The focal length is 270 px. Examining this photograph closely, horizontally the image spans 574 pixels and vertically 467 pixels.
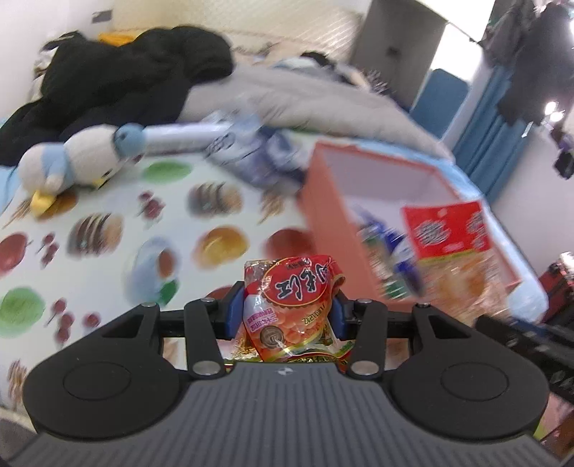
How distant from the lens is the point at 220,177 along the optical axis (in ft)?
1.70

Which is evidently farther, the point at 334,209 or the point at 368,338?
the point at 334,209

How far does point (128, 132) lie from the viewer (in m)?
0.39

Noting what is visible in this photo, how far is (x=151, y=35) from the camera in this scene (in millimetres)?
631

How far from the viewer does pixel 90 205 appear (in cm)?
38.5

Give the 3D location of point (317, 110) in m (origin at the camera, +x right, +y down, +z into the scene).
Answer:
(0.096, -0.350, 0.764)

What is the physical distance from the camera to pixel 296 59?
3.883 ft

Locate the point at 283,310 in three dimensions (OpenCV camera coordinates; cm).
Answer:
(-0.1, 4.1, 12.6)

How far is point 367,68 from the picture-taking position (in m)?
1.85

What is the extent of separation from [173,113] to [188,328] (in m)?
0.66

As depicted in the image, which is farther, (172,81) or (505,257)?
(172,81)

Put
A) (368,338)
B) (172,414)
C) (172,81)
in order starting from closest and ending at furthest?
(172,414) < (368,338) < (172,81)

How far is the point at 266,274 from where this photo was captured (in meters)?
0.14

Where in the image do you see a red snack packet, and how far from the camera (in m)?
(290,305), 0.129 m

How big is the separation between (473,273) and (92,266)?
0.45 metres

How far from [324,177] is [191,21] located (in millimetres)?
1725

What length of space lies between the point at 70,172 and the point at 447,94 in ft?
6.51

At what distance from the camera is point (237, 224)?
0.44 metres
